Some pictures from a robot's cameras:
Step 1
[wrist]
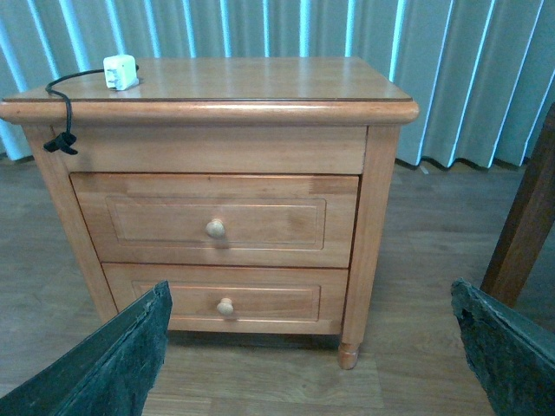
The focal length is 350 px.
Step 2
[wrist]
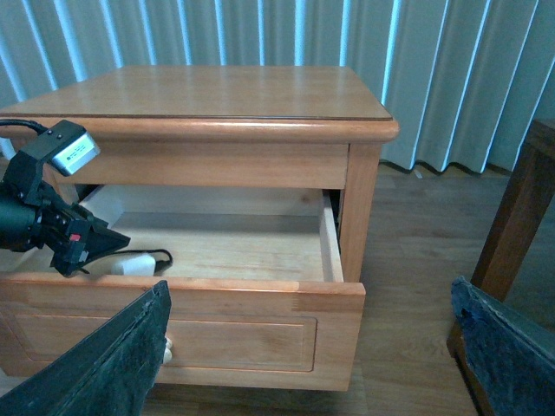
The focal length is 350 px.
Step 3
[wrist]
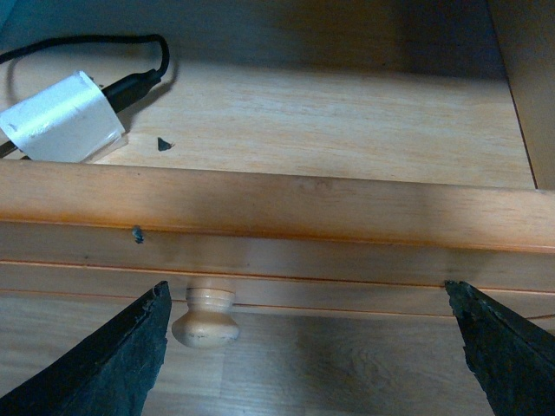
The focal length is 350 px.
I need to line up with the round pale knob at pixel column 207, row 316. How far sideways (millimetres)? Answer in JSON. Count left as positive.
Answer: {"left_mm": 31}
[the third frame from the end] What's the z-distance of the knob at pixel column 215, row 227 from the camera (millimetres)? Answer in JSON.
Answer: {"estimate_mm": 456}
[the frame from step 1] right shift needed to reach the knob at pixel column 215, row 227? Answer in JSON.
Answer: {"estimate": false}
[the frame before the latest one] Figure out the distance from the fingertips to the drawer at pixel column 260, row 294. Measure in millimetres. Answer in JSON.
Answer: {"estimate_mm": 196}
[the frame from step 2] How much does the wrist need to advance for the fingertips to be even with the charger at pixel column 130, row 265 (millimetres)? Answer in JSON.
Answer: {"estimate_mm": 271}
